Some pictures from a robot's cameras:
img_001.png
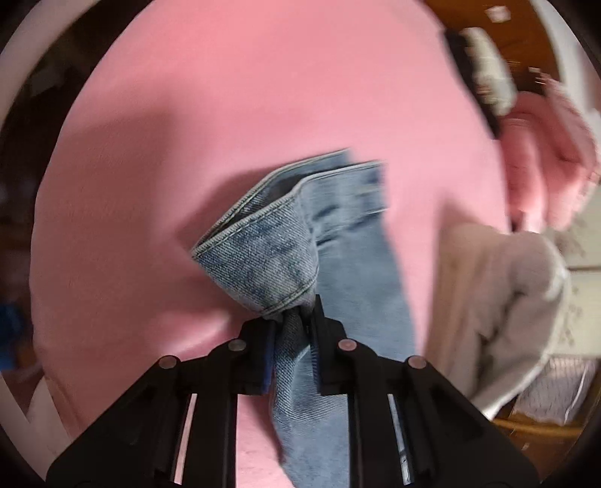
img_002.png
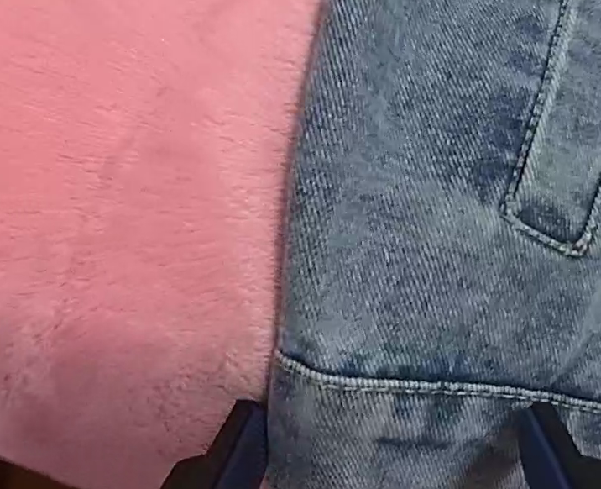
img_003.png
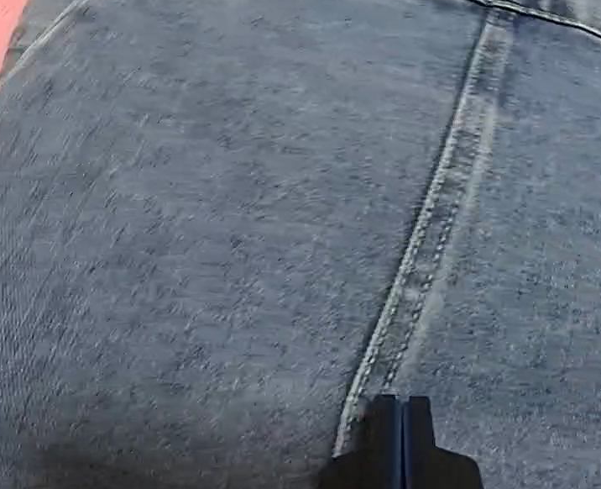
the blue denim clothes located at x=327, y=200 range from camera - 143 millimeters.
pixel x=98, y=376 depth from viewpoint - 125 millimeters.
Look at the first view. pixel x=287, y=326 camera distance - 90 millimeters.
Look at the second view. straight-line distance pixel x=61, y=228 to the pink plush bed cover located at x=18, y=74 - 45 millimeters.
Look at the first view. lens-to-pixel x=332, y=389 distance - 60 millimeters.
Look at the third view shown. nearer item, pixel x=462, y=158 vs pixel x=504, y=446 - Pixel x=504, y=446.
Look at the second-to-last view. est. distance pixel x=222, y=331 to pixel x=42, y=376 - 52 millimeters.
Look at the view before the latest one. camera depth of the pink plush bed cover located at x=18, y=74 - 122 millimeters.
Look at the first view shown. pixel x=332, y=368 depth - 65 millimeters.
